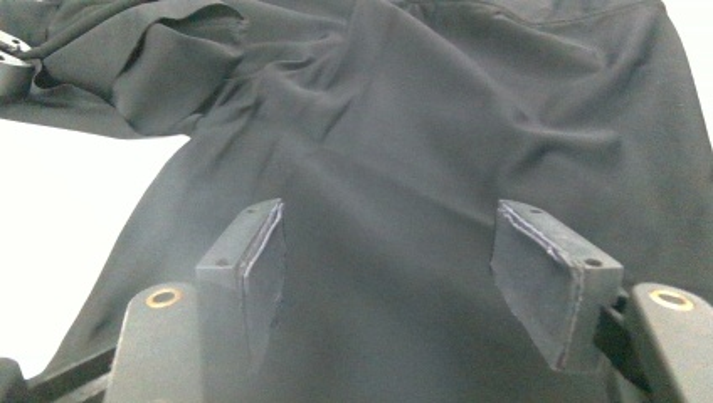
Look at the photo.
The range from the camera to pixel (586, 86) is 19 centimeters.
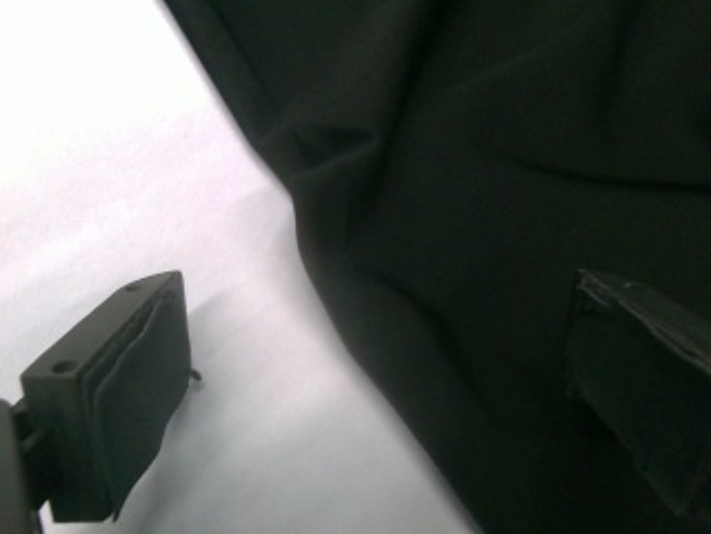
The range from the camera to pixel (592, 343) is 9 centimeters.
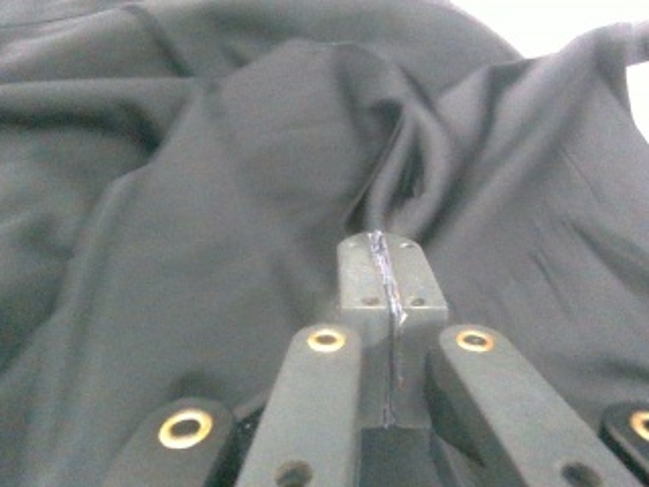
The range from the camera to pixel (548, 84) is 25 centimeters.
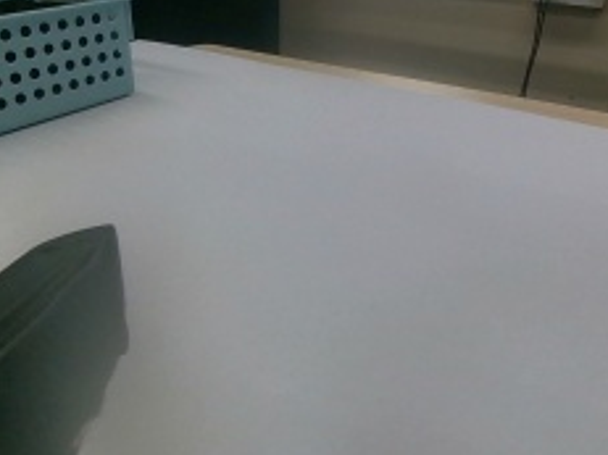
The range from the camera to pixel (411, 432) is 19 centimeters.
